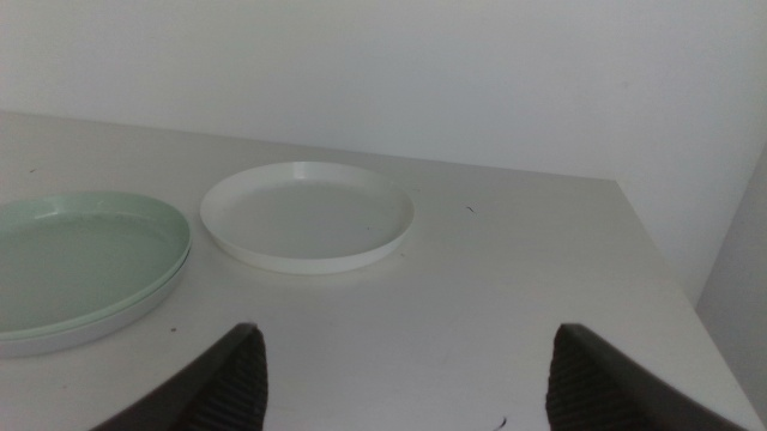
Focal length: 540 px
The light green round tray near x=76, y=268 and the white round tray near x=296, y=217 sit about 17.6 cm from each other.
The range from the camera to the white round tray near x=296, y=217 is 48.9 cm.
